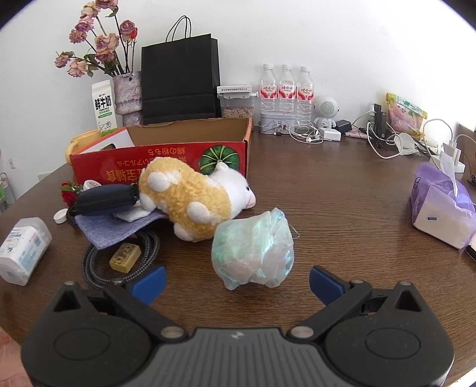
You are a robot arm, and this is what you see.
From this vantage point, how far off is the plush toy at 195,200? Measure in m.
0.198 m.
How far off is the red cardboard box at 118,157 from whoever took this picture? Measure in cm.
31.0 cm.
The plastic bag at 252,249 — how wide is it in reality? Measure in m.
0.059 m.
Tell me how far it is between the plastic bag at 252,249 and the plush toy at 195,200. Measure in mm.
76 mm.
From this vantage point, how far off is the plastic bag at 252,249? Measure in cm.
15.1 cm.
